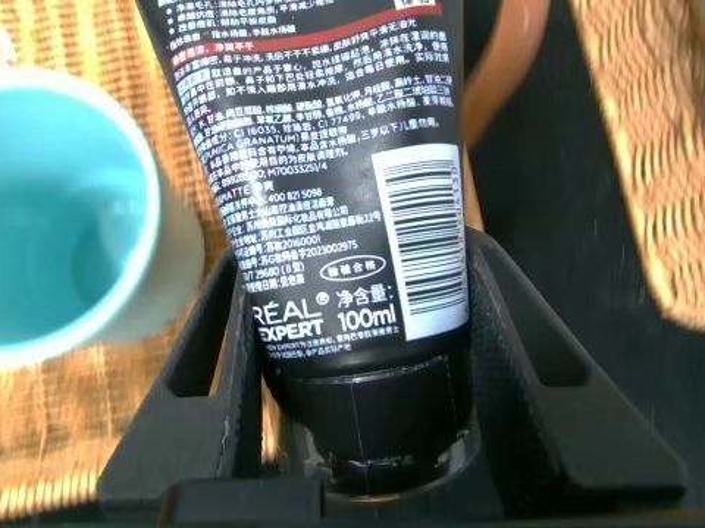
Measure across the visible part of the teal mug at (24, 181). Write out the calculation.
Physical size ≈ 8.2 cm
Opposite edges: (20, 70), (32, 363)
Size in pixels = √((32 - 20)² + (363 - 70)²) = 293 px
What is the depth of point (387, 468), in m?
0.094
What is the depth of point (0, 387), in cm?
21.3
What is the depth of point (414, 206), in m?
0.091
